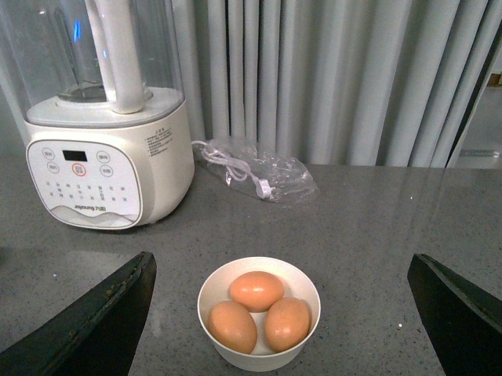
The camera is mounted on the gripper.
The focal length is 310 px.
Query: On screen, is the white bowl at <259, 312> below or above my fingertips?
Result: below
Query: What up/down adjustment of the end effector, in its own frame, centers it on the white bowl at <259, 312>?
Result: 0.199 metres down
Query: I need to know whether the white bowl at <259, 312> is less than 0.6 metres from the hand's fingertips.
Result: yes
